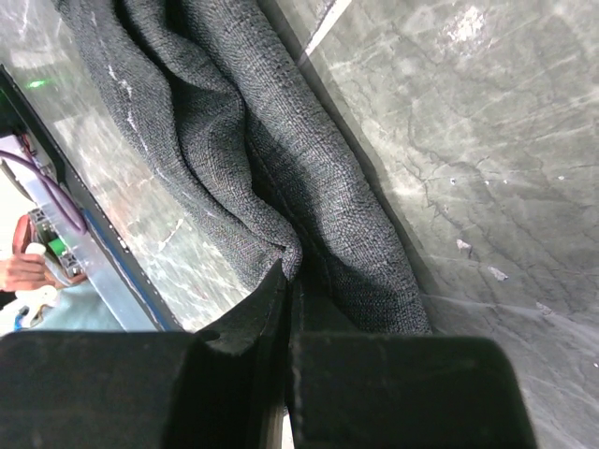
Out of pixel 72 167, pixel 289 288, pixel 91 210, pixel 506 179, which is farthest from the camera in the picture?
pixel 91 210

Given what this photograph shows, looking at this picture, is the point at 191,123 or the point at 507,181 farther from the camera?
the point at 191,123

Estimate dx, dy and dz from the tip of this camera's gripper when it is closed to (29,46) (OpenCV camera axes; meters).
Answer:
(-0.210, -0.155, 0.133)

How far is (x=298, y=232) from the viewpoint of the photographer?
0.128 m

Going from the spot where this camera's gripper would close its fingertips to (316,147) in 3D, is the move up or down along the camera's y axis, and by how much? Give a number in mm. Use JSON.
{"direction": "up", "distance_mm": 40}

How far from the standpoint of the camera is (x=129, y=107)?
0.124 meters

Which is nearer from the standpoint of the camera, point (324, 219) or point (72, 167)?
point (324, 219)

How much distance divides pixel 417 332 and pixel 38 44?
12.59 inches

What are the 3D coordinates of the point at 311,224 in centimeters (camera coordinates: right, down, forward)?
(0.1, 0.1, 12.1)

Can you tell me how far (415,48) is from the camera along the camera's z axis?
0.083 meters

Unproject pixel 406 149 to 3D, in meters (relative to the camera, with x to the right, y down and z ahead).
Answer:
(0.026, -0.019, 0.097)

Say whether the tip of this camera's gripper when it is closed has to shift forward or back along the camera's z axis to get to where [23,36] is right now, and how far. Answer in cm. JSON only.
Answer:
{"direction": "forward", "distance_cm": 13.0}

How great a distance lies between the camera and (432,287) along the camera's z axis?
115 millimetres

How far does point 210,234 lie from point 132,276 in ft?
1.109

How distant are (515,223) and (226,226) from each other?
0.099 metres

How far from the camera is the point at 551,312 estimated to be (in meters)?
0.091

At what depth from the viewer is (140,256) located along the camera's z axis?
0.371 m

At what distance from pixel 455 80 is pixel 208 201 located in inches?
3.30

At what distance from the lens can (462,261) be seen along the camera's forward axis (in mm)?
102

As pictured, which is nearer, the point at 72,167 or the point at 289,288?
the point at 289,288

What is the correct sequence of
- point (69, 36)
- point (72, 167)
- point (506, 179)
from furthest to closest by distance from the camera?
1. point (72, 167)
2. point (69, 36)
3. point (506, 179)

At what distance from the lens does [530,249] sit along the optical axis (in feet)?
0.286

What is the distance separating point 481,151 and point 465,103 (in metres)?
0.012

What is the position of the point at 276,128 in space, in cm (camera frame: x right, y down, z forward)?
(-0.9, -2.8, 10.9)

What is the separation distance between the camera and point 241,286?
0.222 metres

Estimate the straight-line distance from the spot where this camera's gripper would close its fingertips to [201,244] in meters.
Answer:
0.105

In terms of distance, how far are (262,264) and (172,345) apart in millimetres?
115
